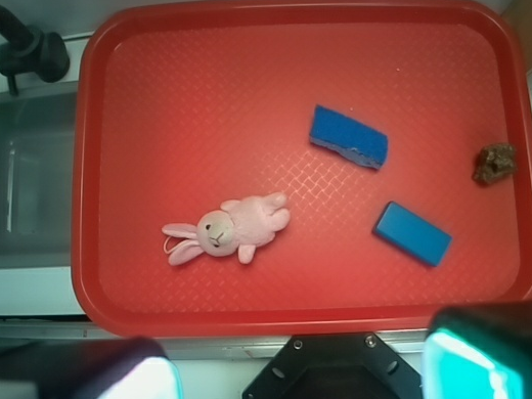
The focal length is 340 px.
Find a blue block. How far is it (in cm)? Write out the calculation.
Position in the image: (413, 234)
Opposite edges: (380, 215), (445, 254)
Size in pixels = √((445 - 380)² + (254 - 215)²) = 76 px
True size ≈ 6.6 cm
Distance = focal length × true size / size in pixels = 340 × 6.6 / 76 = 29.5 cm
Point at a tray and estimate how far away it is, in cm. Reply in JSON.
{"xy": [180, 90], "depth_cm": 31.5}
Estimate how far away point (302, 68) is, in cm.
31.7
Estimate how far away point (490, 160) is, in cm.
29.7
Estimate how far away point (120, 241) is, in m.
0.301
